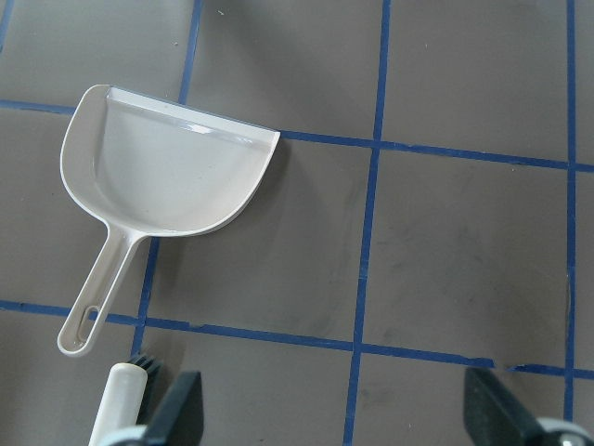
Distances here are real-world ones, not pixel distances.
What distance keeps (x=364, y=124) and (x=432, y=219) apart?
139mm

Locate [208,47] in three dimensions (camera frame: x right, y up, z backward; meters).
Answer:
(-0.117, 0.215, -0.535)

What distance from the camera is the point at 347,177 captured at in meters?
0.509

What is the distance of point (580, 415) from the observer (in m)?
0.465

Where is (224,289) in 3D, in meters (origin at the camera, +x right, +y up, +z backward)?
(-0.089, -0.079, -0.489)

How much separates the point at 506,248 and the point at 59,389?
52.7cm

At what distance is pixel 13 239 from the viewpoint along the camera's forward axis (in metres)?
0.497

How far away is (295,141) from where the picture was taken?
0.516 m

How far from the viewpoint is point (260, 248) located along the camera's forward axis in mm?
496

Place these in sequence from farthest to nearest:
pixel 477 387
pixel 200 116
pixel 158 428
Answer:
pixel 200 116, pixel 477 387, pixel 158 428

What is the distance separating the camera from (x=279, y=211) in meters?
0.503

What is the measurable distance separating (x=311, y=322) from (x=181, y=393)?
1.191ft

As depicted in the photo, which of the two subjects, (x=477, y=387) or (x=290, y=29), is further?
(x=290, y=29)

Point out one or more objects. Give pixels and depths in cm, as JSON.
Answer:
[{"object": "dustpan", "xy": [173, 173], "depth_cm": 50.9}]

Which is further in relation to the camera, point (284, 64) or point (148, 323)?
point (284, 64)

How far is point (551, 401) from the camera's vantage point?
1.535 feet

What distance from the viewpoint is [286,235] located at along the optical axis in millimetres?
498

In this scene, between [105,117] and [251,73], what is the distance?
183 millimetres
